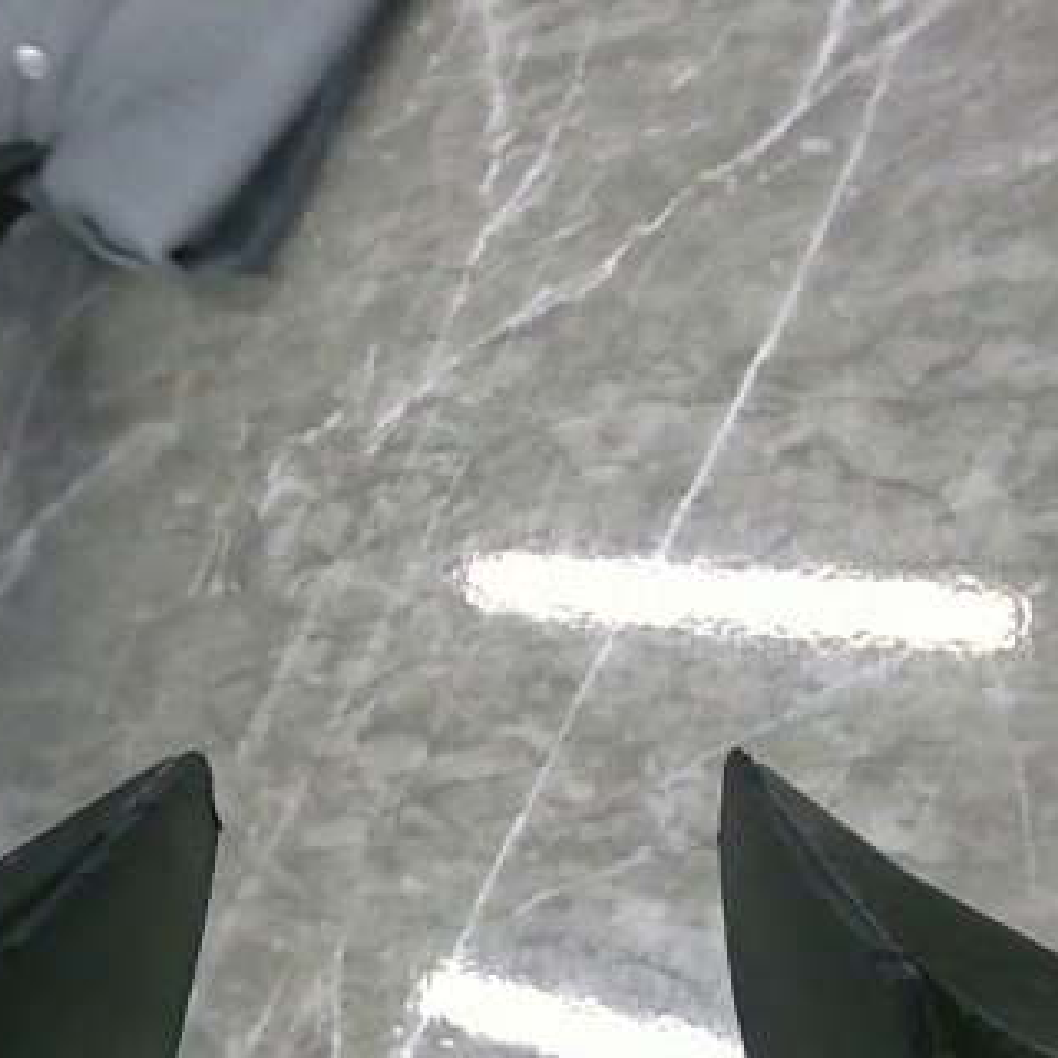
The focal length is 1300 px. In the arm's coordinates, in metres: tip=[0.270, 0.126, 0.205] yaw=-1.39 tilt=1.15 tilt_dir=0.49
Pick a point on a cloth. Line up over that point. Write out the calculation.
Cloth: at (153, 8)
Where the gripper would land: (952, 828)
Offset right in the picture ≈ -0.251 m
Offset up in the picture ≈ 0.290 m
Picture right, in the arm's axes = (cos(yaw), sin(yaw)) = (cos(-1.39), sin(-1.39)) = (0.180, -0.984)
Picture up, in the arm's axes = (-sin(yaw), cos(yaw)) = (0.984, 0.180)
Move = offset right · picture right + offset up · picture up = -0.251 · (0.180, -0.984) + 0.290 · (0.984, 0.180) = (0.240, 0.299) m
Goal = tip + move = (0.270, 0.126) + (0.240, 0.299) = (0.510, 0.425) m
Length of the move = √(0.240² + 0.299²) = 0.383 m
Lined up already (within 0.02 m)? 0.383 ≥ 0.02, so no
